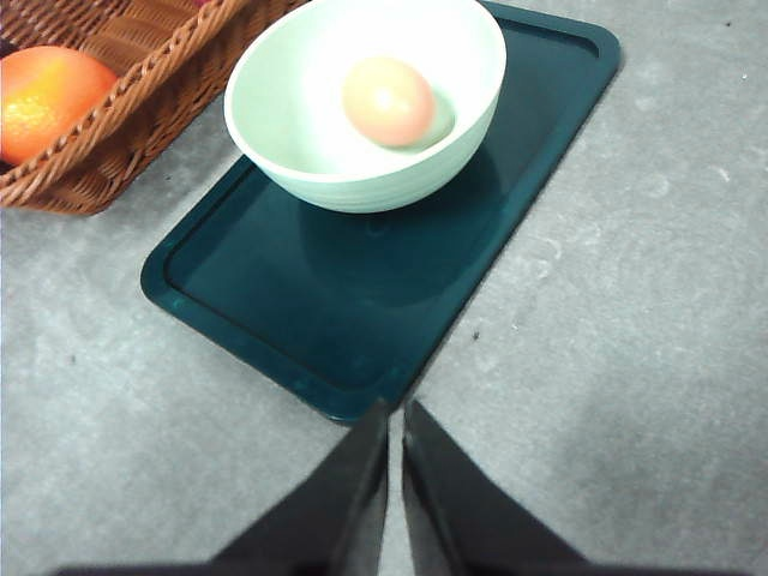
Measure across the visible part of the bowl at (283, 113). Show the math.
True size: about 12.3 cm
Edge pixels: (225, 106), (495, 106)
Size in the image = 495 - 225 = 270 px
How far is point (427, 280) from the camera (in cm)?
26.0
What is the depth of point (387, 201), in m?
0.24
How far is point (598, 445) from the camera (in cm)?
21.5
